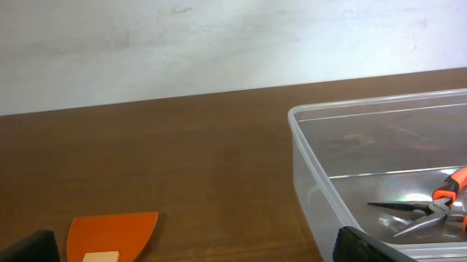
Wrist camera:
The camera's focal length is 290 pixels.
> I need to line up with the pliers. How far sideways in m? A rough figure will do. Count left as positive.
-0.28
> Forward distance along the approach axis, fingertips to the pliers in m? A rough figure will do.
0.19
